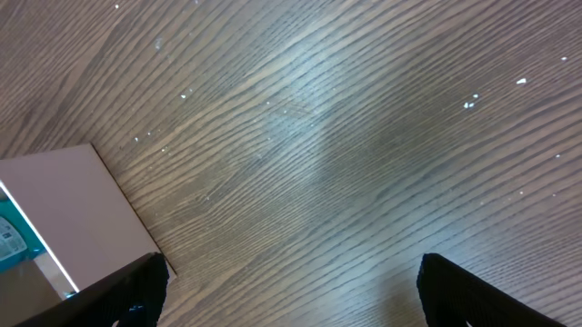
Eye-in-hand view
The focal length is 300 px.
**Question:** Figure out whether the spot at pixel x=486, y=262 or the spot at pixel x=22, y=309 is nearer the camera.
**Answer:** spot at pixel x=486, y=262

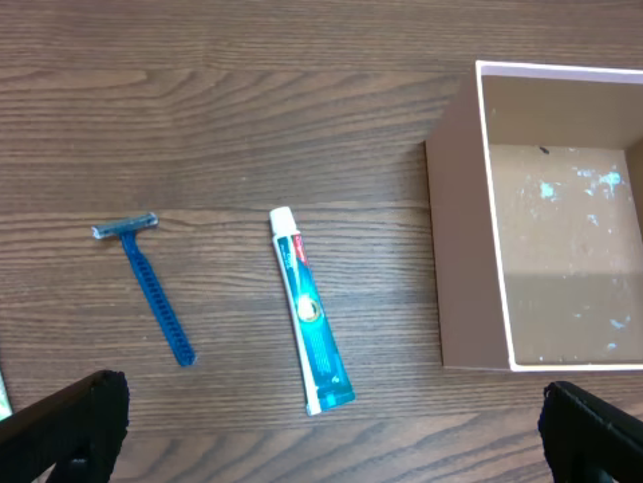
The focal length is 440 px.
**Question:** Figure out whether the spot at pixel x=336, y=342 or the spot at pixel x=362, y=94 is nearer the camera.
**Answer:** spot at pixel x=336, y=342

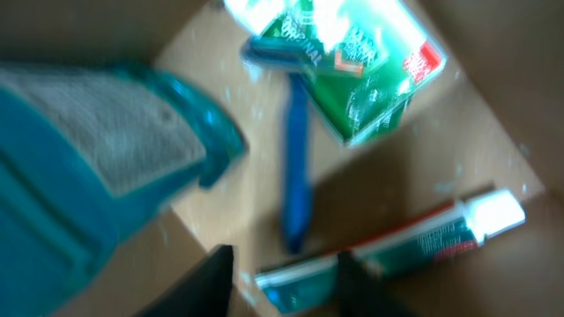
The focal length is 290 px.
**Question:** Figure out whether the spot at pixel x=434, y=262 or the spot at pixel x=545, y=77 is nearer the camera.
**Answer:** spot at pixel x=545, y=77

